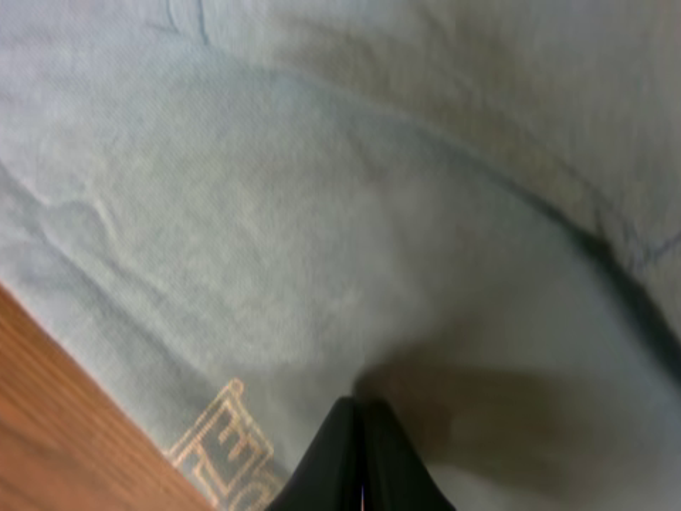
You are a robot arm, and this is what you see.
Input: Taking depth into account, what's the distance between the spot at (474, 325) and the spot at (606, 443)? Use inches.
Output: 1.3
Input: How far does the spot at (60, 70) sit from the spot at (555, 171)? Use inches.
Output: 4.0
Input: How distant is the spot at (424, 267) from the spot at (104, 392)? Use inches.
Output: 3.1
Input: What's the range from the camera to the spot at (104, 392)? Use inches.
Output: 4.3
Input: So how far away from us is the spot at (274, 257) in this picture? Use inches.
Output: 3.7
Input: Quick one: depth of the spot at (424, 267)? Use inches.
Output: 3.5
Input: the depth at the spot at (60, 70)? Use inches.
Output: 3.9
